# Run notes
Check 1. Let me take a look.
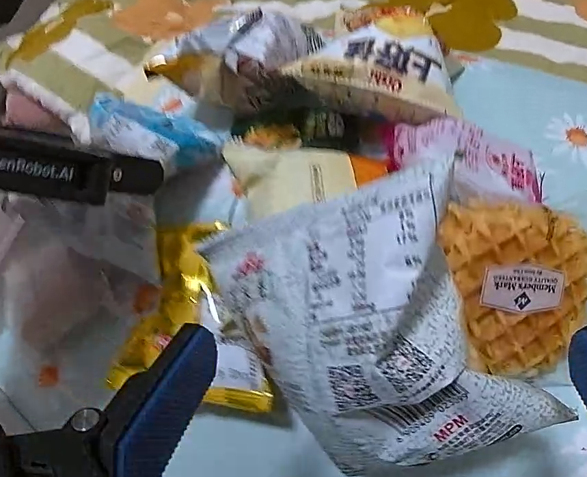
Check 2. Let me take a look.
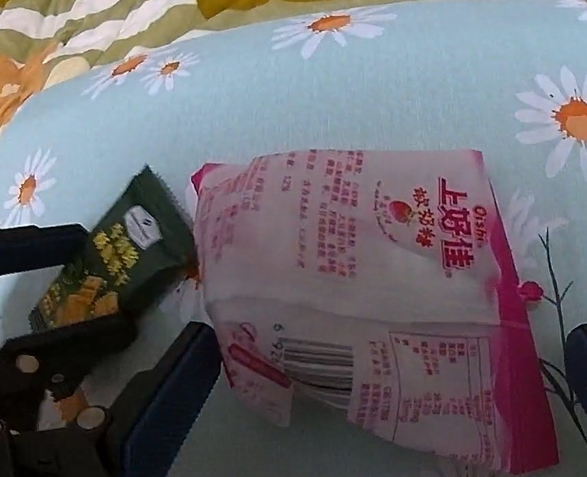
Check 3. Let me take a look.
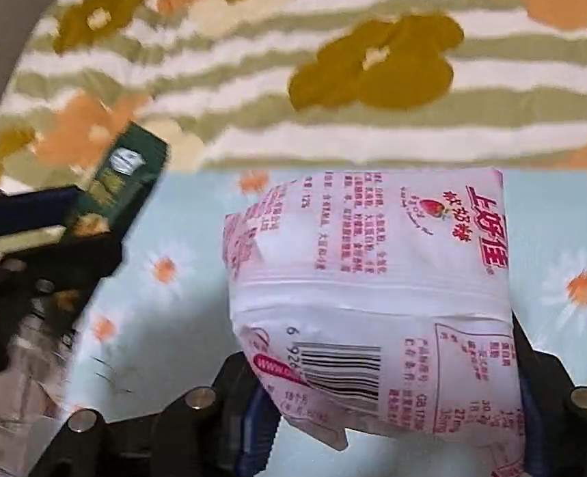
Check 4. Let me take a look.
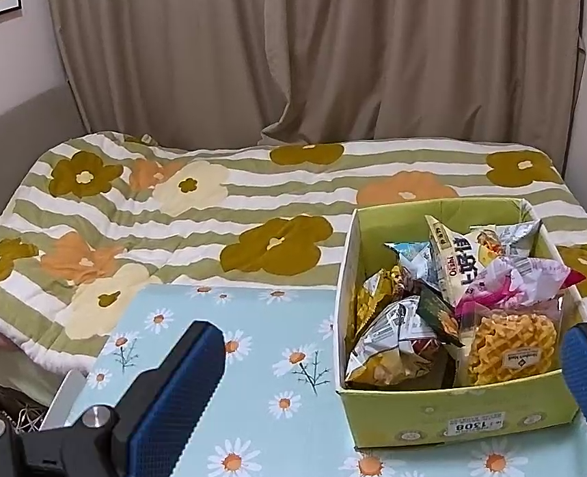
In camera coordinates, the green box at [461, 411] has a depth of 0.335 m.
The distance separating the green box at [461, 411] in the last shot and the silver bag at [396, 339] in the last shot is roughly 0.092 m.
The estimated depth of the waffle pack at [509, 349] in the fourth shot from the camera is 0.331 m.
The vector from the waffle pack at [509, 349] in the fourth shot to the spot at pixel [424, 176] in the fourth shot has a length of 0.977 m.
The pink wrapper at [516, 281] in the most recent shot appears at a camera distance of 0.349 m.
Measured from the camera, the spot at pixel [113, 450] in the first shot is 0.066 m away.
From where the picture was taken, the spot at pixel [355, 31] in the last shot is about 1.377 m away.
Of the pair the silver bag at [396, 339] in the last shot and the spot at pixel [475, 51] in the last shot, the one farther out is the spot at pixel [475, 51] in the last shot.
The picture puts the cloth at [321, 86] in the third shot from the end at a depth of 0.171 m.
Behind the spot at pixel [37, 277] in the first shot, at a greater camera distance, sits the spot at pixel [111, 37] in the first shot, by 0.483 m.
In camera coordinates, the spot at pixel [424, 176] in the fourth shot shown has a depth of 1.238 m.
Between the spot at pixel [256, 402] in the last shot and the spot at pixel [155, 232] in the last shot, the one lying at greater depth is the spot at pixel [155, 232] in the last shot.
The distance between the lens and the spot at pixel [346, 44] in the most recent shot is 1.402 m.
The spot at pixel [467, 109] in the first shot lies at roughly 0.281 m from the camera.
